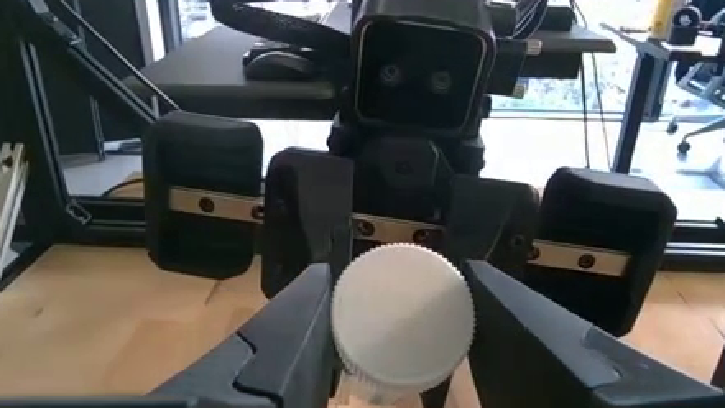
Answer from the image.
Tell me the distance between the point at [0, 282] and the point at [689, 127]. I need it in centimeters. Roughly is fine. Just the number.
340
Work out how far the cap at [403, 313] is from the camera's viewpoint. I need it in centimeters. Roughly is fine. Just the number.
9
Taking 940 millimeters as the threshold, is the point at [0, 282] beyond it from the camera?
No
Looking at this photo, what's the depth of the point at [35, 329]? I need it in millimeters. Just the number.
411
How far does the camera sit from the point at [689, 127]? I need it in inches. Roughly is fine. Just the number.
119
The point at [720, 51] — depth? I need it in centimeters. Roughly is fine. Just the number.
183
